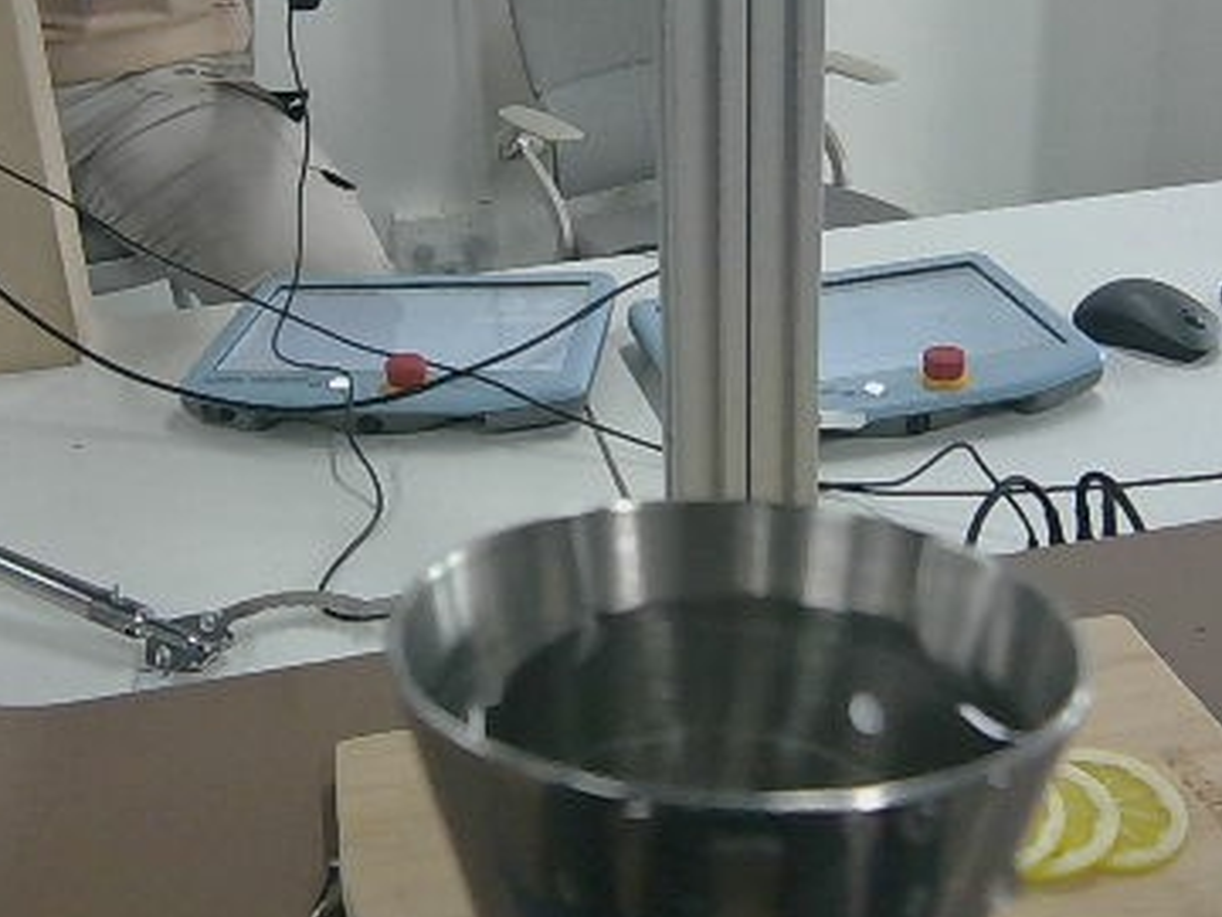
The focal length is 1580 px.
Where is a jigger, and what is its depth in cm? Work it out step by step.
Position in the image: (653, 857)
Edges: (439, 806), (1033, 806)
Apparent size = 1033 − 439 = 594 px
Real size ≈ 8.8 cm
Depth = focal length × real size / apparent size = 1580 × 8.8 / 594 = 23.4 cm
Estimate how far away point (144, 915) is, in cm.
55.7
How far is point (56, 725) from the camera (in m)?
0.66
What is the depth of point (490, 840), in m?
0.23
